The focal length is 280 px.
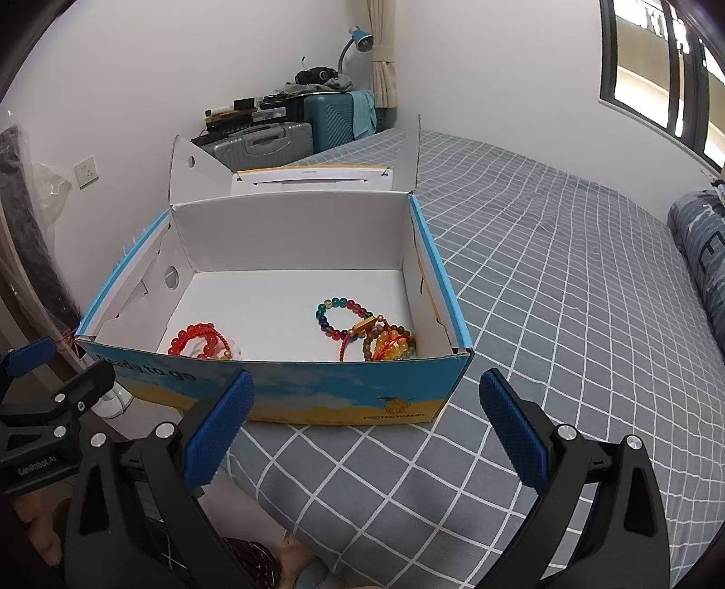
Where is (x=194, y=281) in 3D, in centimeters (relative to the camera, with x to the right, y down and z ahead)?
(-27.2, -2.2, 37.0)

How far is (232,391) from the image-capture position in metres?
0.090

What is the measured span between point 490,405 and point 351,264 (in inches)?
12.41

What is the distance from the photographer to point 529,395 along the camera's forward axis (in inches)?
9.88

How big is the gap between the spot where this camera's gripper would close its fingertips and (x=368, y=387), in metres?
0.058

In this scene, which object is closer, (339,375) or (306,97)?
(339,375)

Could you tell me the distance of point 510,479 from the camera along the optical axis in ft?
0.604

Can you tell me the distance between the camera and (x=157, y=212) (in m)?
0.823

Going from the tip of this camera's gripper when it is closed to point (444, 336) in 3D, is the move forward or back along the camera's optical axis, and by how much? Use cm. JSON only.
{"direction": "forward", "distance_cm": 7.5}

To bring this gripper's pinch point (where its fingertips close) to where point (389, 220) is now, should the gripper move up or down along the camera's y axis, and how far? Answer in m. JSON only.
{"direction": "up", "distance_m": 0.132}

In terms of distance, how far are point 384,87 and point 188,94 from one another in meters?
0.873

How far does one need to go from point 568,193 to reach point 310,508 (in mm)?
1128

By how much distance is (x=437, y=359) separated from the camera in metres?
0.162

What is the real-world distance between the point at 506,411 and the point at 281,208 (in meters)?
0.328

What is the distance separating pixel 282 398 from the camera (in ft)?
0.629

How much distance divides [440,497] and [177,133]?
1233 millimetres

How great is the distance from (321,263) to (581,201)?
93.8 cm

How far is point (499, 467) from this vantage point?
19.6 centimetres

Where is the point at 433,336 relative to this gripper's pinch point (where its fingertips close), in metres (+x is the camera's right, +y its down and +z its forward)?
(0.054, -0.001, 0.107)

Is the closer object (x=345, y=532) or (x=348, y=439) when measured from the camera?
(x=345, y=532)

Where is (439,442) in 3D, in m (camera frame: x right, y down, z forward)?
(0.062, 0.132, 0.221)

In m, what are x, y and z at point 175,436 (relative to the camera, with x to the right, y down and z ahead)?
(-0.057, 0.042, 0.059)

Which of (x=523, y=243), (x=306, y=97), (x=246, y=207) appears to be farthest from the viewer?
(x=306, y=97)

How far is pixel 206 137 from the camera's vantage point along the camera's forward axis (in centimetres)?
75.0

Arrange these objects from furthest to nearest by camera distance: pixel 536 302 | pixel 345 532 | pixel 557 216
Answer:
pixel 557 216 > pixel 536 302 > pixel 345 532

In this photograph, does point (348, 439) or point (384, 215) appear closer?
point (348, 439)

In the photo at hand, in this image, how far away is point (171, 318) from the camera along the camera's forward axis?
1.034 ft
